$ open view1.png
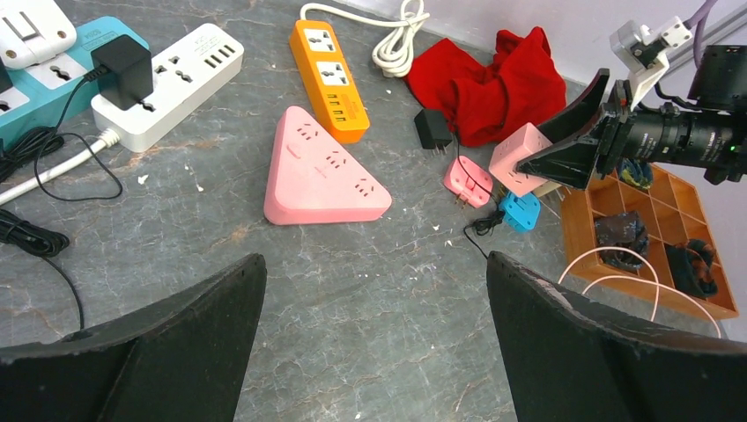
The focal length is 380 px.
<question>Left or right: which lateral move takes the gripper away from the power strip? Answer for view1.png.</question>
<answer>right</answer>
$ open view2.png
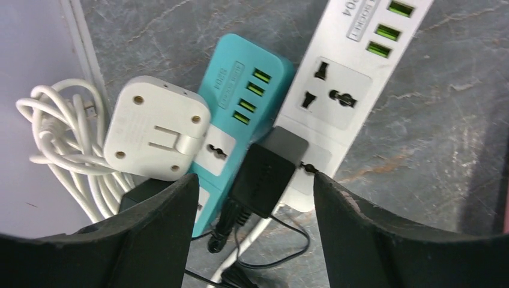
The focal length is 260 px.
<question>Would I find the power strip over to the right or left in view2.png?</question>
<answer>right</answer>
